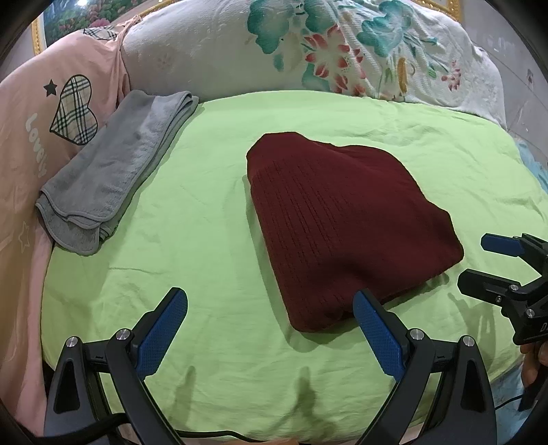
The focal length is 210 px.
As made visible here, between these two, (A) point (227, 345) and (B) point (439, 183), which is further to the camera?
(B) point (439, 183)

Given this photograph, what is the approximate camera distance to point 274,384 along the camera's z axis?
161mm

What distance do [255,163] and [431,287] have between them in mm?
288

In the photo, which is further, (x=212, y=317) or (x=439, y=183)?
(x=439, y=183)

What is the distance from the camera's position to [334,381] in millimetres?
156

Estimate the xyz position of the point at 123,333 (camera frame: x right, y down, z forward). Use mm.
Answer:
(-62, 44, 65)

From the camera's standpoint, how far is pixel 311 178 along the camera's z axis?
224 mm

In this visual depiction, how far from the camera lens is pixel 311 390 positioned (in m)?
0.153

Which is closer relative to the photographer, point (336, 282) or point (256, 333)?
point (336, 282)

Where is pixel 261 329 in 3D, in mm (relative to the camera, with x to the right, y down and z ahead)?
(-9, 100, 196)

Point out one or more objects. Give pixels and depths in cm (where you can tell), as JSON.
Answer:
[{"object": "folded grey towel", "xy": [113, 171], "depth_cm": 33.3}, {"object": "green sheet", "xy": [206, 212], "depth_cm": 30.2}, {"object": "white floral quilt", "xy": [325, 45]}, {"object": "dark red ribbed knit garment", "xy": [343, 223], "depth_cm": 18.3}]

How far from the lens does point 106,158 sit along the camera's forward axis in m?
0.372

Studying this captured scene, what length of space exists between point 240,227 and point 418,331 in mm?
242

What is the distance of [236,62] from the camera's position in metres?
0.434

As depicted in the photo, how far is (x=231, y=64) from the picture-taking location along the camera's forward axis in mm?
438

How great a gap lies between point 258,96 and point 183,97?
20.5 centimetres

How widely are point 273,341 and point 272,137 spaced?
0.269 m

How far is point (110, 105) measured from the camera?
418mm
